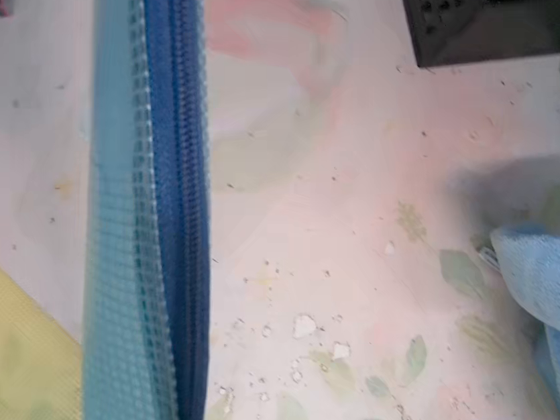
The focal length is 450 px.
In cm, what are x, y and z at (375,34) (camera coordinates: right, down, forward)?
(8.6, -15.9, 46.0)

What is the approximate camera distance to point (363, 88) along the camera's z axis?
17.56 inches

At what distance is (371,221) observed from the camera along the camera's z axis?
42.5 cm

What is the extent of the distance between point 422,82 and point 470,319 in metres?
0.205

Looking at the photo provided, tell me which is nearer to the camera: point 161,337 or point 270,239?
point 161,337

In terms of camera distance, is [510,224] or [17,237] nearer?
[17,237]

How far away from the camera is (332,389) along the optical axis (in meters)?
0.392

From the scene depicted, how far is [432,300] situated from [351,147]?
0.464 feet

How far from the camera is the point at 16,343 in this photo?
0.333 meters

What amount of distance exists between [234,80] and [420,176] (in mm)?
188

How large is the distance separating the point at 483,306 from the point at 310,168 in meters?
0.184

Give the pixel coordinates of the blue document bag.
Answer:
(151, 182)

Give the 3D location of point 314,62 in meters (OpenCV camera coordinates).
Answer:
(0.028, -0.130, 0.439)

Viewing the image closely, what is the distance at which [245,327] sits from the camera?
38.2 centimetres

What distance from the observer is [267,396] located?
37.8cm

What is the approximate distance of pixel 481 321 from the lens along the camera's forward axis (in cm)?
43.4

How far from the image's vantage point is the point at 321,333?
15.64 inches

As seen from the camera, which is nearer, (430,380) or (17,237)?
(17,237)
